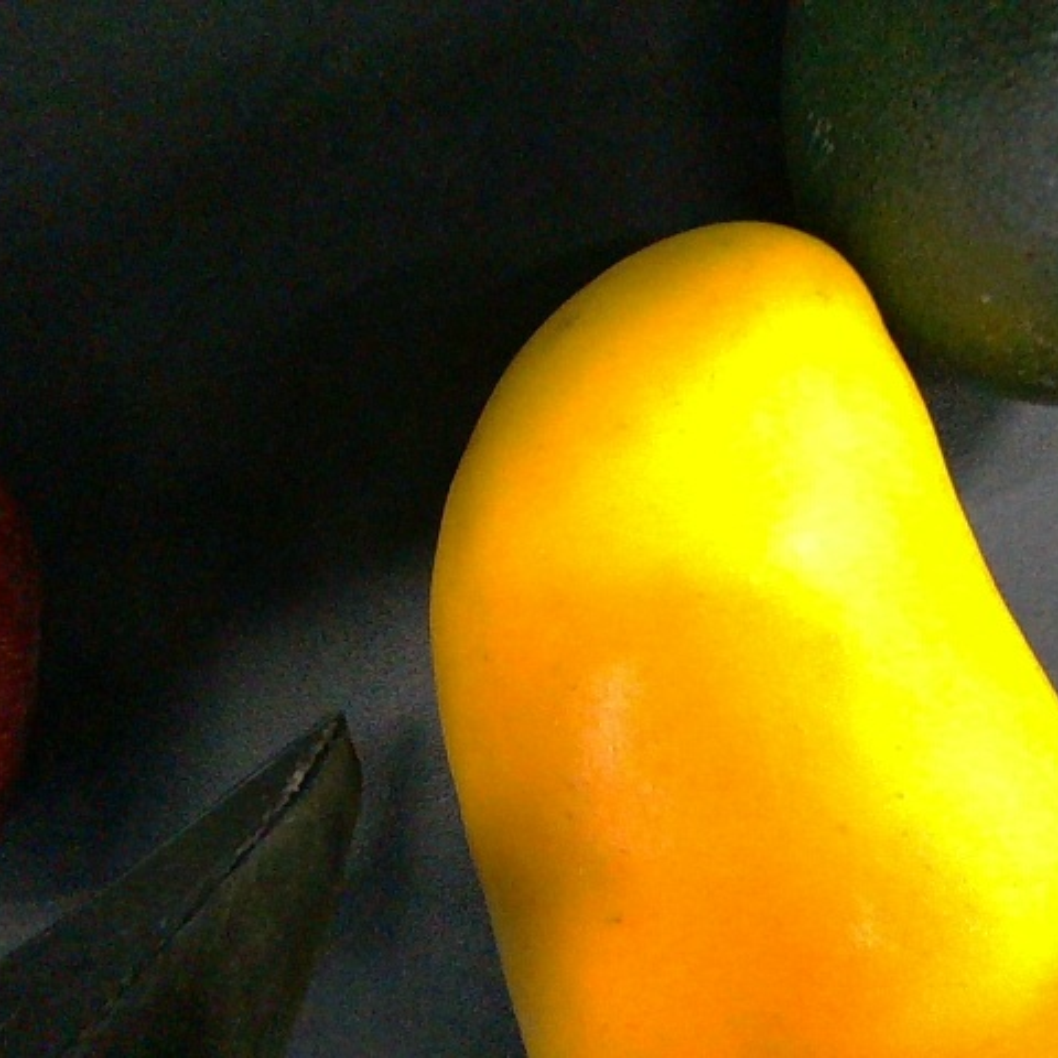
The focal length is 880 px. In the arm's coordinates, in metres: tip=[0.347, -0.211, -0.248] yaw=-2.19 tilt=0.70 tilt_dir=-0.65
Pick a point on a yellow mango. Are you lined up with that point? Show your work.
Yellow mango: pixel (759, 706)
Going straight down, the gripper lands at: (695, 736)
Error right in the picture ≈ 0.002 m
Error up in the picture ≈ 0.004 m
Picture right, in the arm's axes = (cos(yaw), sin(yaw)) = (cos(-2.19), sin(-2.19)) = (-0.580, -0.814)
Picture up, in the arm's axes = (-sin(yaw), cos(yaw)) = (0.814, -0.580)
Move = error right * picture right + error up * picture up = 0.002 * (-0.580, -0.814) + 0.004 * (0.814, -0.580) = (0.002, -0.004) m
New position = tip + move = (0.347, -0.211) + (0.002, -0.004) = (0.349, -0.215) m
Distance to move = sqrt(0.002^2 + (-0.004)^2) = 0.004 m
Lined up (within 0.02 m)? 0.004 < 0.02, so yes
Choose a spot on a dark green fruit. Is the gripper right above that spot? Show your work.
Dark green fruit: pixel (1045, 179)
Going straight down, the gripper lands at: (695, 736)
Error right in the picture ≈ 0.030 m
Error up in the picture ≈ 0.053 m
Picture right, in the arm's axes = (cos(yaw), sin(yaw)) = (cos(-2.19), sin(-2.19)) = (-0.580, -0.814)
Picture up, in the arm's axes = (-sin(yaw), cos(yaw)) = (0.814, -0.580)
Move = error right * picture right + error up * picture up = 0.030 * (-0.580, -0.814) + 0.053 * (0.814, -0.580) = (0.026, -0.055) m
New position = tip + move = (0.347, -0.211) + (0.026, -0.055) = (0.373, -0.266) m
Distance to move = sqrt(0.026^2 + (-0.055)^2) = 0.061 m
Lined up (within 0.02 m)? 0.061 >= 0.02, so no
